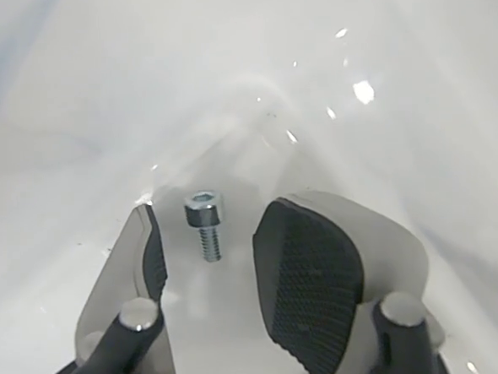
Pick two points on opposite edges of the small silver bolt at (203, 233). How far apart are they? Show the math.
True size ≈ 2.0 cm
Edges: (200, 191), (206, 260)
Apparent size = √((206 - 200)² + (260 - 191)²) = 69 px
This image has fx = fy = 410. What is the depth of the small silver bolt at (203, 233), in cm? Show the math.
Distance = focal length · true size / apparent size = 410 · 2.0 / 69 = 11.9 cm
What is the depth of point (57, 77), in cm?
11.9
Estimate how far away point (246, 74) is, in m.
0.114
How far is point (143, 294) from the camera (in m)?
0.091
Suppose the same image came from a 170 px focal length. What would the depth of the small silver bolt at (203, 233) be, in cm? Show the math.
Distance = focal length · true size / apparent size = 170 · 2.0 / 69 = 4.9 cm
